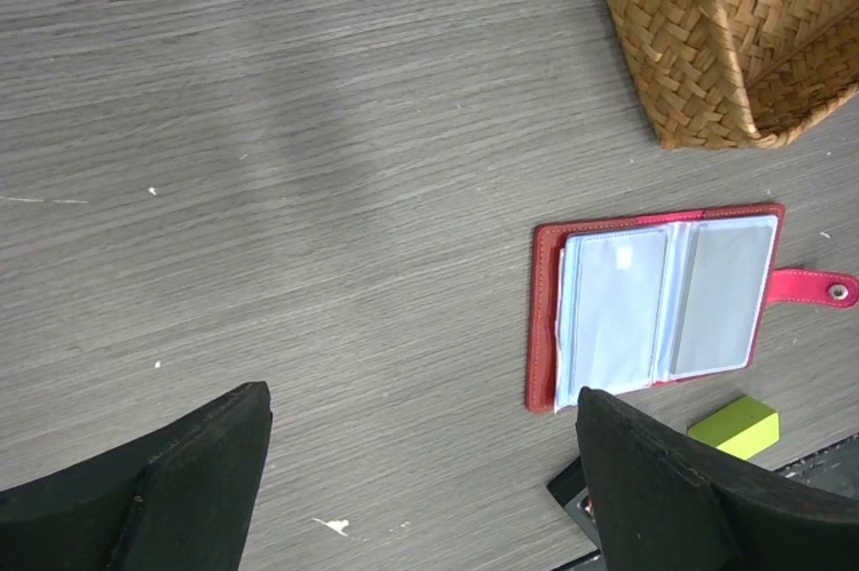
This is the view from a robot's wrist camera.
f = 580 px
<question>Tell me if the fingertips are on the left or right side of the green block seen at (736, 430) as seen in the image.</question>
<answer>Left</answer>
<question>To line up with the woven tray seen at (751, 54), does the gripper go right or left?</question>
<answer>Right</answer>
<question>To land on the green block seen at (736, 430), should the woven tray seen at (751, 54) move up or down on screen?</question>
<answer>Down</answer>
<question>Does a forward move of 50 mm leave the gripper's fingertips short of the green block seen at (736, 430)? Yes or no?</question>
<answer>Yes</answer>
